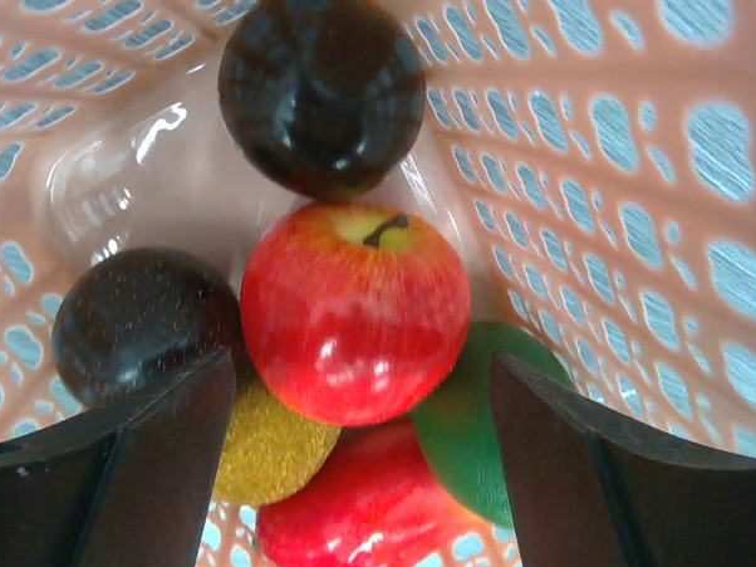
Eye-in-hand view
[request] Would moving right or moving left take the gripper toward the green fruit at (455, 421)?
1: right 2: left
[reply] 1
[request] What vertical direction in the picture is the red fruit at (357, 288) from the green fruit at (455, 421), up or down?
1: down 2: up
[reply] 2
